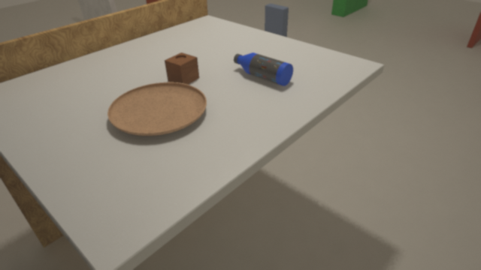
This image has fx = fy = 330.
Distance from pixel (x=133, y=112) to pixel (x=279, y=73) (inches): 15.4
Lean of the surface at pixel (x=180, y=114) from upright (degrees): 90
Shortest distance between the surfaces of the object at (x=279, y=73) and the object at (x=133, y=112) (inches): 6.6
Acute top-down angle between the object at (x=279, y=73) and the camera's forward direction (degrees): 49
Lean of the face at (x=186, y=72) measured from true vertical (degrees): 0
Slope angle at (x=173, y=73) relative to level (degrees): 90
